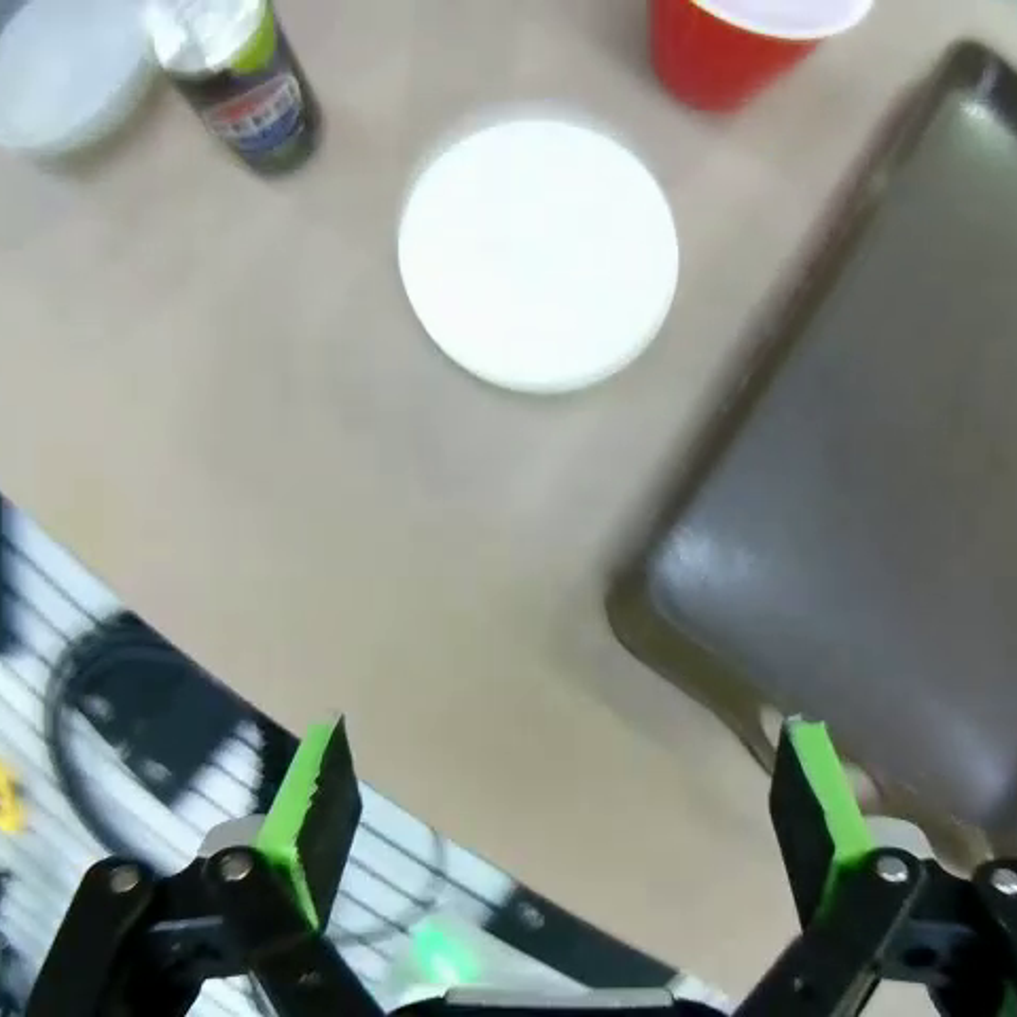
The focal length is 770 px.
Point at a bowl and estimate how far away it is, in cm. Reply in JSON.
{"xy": [539, 255], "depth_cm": 30.4}
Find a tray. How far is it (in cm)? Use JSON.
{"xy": [967, 469], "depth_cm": 35.8}
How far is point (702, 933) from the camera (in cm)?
36.8
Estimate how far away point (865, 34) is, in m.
0.346
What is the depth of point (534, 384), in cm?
30.8
